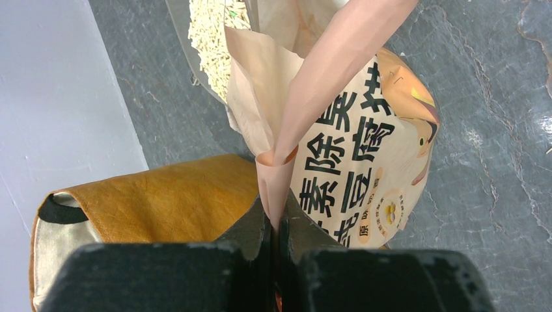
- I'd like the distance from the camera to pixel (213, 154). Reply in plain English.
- About 50.4 centimeters.
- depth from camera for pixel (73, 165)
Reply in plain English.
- It's about 55.5 centimeters away.
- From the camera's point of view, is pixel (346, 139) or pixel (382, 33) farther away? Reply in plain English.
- pixel (346, 139)
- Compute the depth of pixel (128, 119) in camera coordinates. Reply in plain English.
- 63.7 centimeters or so.
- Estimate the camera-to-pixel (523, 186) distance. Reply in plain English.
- It's about 26.3 centimeters away.
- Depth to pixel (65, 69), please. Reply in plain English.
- 55.7 centimeters from the camera.
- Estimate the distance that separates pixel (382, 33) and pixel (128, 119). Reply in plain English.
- It comes to 67.3 centimeters.
